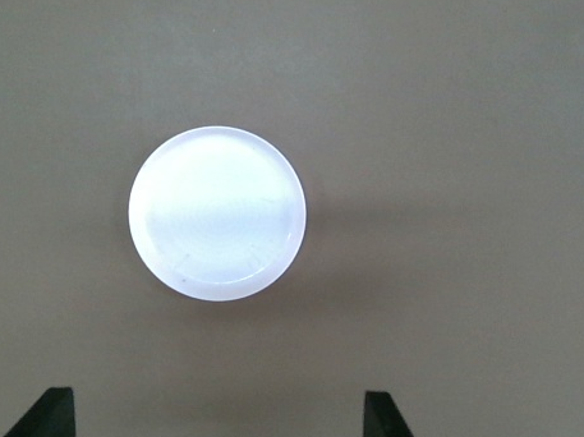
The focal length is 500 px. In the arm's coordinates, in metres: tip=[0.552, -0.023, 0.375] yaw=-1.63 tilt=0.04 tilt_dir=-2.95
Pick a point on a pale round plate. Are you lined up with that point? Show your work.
Pale round plate: at (217, 211)
Spot straight below the gripper: (239, 226)
Offset right in the picture ≈ -0.023 m
Offset up in the picture ≈ 0.017 m
Picture right, in the arm's axes = (cos(yaw), sin(yaw)) = (cos(-1.63), sin(-1.63)) = (-0.059, -0.998)
Picture up, in the arm's axes = (-sin(yaw), cos(yaw)) = (0.998, -0.059)
Move = offset right · picture right + offset up · picture up = -0.023 · (-0.059, -0.998) + 0.017 · (0.998, -0.059) = (0.018, 0.022) m
New position = tip + move = (0.552, -0.023) + (0.018, 0.022) = (0.570, -0.001) m
Length of the move = √(0.018² + 0.022²) = 0.028 m
Lined up (within 0.02 m)? 0.028 ≥ 0.02, so no
